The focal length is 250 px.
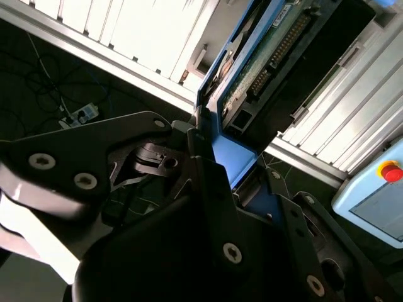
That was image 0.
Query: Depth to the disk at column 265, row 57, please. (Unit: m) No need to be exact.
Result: 0.12 metres
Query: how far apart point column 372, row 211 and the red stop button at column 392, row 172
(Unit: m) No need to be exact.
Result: 0.11 metres
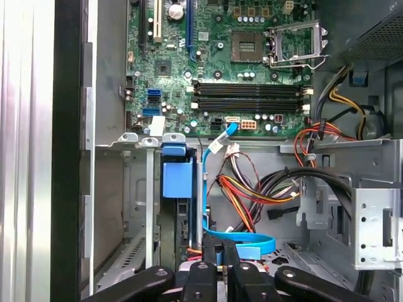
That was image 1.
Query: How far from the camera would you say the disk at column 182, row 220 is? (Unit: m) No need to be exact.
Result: 0.19 metres
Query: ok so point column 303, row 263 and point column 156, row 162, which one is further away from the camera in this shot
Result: Point column 303, row 263
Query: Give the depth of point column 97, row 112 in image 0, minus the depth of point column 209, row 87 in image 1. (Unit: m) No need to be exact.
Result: 1.00 metres
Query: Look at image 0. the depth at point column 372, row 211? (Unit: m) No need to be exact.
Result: 0.48 metres
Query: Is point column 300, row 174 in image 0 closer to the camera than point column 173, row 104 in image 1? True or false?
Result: False
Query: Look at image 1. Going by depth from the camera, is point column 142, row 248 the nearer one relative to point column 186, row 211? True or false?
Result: False
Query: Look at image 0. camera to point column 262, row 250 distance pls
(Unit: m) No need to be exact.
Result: 0.08 metres
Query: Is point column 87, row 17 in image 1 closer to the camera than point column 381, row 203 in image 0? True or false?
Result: True
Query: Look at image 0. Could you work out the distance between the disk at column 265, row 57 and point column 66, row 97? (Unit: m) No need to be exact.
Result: 1.41 metres
